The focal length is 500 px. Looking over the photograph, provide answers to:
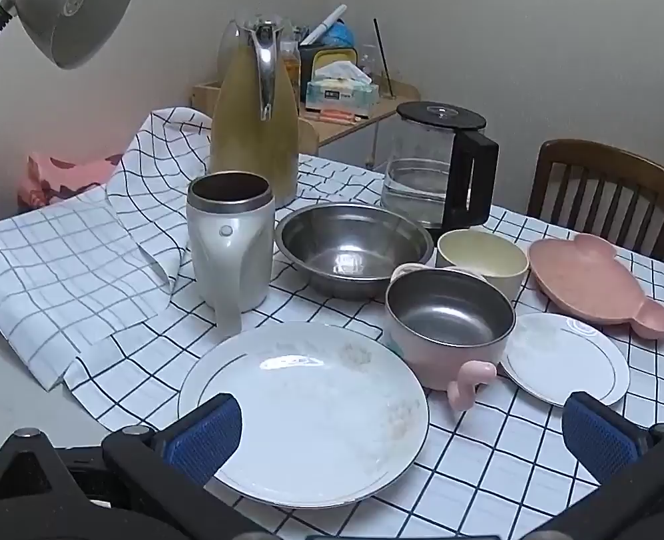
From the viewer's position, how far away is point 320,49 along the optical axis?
47.19 inches

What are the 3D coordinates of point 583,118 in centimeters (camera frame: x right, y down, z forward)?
(69.4, -43.4, 122.6)

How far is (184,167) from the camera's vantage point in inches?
32.51

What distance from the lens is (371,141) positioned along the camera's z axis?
1219mm

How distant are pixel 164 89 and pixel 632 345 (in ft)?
3.339

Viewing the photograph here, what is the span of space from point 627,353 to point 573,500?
24.6 cm

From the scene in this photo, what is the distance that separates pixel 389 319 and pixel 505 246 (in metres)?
0.246

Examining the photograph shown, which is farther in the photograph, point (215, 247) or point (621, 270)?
point (621, 270)

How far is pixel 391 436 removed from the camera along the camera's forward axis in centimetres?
39.3

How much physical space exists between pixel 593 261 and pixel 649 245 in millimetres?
804

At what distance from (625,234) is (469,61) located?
691 millimetres

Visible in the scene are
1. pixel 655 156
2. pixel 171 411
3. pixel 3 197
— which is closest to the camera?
pixel 171 411

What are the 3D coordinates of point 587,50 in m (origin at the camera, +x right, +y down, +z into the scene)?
(0.679, -0.612, 1.138)

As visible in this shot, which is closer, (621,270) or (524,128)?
(621,270)

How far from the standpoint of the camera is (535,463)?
38.4 cm

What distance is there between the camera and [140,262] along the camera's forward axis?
0.593 m

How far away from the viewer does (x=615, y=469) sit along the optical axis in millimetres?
96

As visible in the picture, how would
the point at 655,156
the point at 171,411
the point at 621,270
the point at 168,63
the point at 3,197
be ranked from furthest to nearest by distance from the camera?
the point at 655,156
the point at 168,63
the point at 3,197
the point at 621,270
the point at 171,411

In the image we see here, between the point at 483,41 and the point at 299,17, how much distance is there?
1.778 ft

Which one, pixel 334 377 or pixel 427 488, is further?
pixel 334 377

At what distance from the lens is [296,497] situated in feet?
1.116

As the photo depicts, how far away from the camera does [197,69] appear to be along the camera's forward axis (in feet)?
3.543

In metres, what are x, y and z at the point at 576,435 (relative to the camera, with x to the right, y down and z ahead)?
(0.067, 0.046, 0.121)
